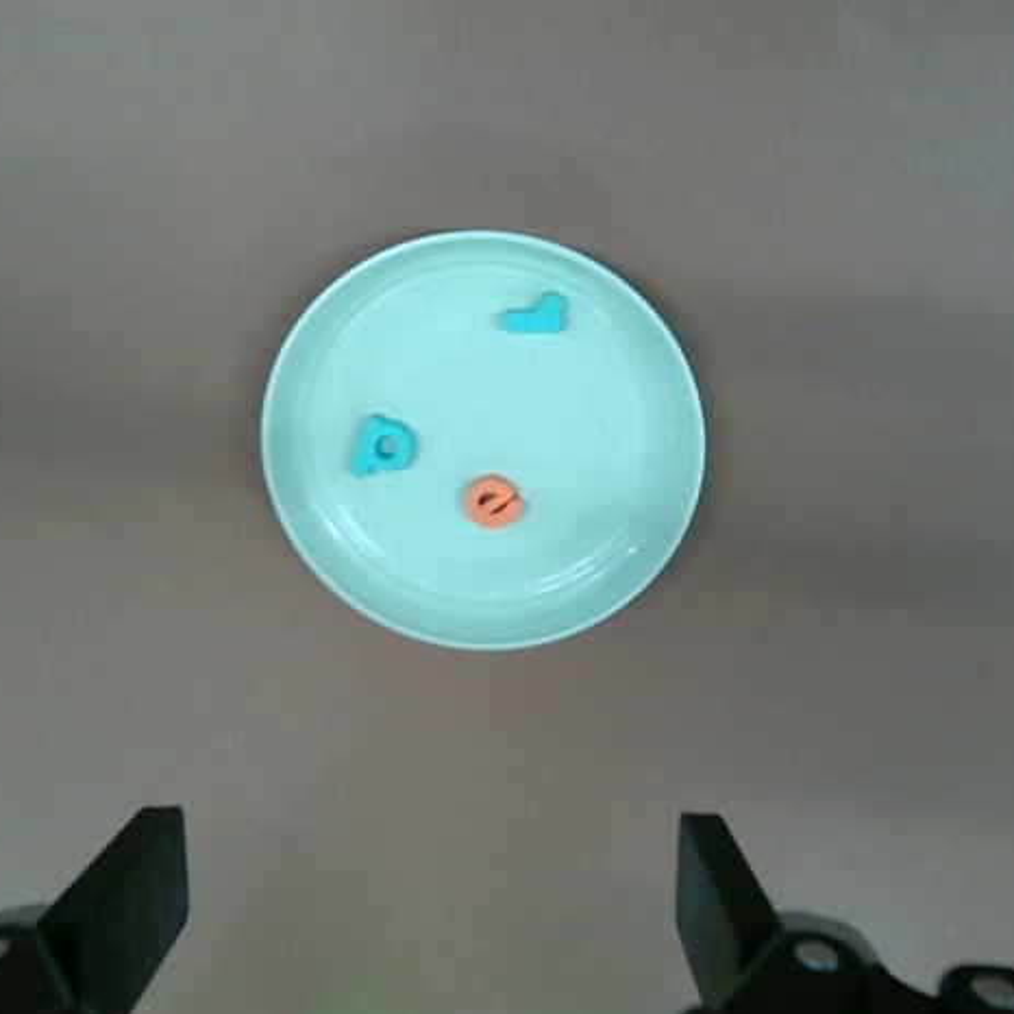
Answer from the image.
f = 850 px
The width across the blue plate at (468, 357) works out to 197 mm.
